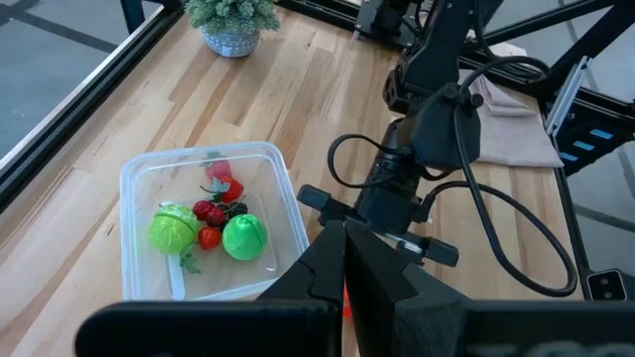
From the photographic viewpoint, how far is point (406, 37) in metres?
0.652

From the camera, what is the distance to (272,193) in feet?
1.383

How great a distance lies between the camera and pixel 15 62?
1.441 m

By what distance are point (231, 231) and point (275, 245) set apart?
64 mm

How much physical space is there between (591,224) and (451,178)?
1653 mm

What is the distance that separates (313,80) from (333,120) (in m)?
0.092

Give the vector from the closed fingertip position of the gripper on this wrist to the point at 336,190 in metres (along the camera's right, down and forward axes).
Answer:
(0.013, -0.007, 0.339)

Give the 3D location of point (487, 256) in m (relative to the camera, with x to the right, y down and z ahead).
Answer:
(0.235, 0.104, 0.449)

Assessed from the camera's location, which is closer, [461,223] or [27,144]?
[27,144]

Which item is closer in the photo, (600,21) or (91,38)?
(600,21)

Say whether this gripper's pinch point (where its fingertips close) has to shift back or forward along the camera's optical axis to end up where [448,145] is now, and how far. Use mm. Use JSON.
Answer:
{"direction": "forward", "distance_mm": 175}

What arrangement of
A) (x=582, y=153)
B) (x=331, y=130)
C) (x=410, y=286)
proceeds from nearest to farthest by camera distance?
(x=410, y=286)
(x=331, y=130)
(x=582, y=153)

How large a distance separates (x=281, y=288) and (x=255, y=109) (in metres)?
0.458

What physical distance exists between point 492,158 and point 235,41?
46.5 cm

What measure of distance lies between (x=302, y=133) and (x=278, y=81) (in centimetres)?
11.3

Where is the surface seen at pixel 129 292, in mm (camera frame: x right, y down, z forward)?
(-190, 110, 318)

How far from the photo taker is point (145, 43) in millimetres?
493

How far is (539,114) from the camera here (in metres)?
0.652

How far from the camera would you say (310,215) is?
1.372 ft

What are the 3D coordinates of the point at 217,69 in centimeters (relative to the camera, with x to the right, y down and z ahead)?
(-16.5, -18.1, 51.5)

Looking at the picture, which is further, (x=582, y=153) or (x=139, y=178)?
(x=582, y=153)

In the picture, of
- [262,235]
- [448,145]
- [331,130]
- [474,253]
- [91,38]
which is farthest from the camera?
[91,38]

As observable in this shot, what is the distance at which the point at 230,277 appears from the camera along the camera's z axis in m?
0.356

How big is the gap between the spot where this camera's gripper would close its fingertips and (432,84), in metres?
0.271

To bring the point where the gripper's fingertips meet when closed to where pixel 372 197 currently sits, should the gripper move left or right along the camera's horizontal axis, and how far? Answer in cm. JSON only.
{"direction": "right", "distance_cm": 4.3}

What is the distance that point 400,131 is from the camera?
0.314 metres

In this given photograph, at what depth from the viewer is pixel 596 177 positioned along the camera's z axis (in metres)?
1.841
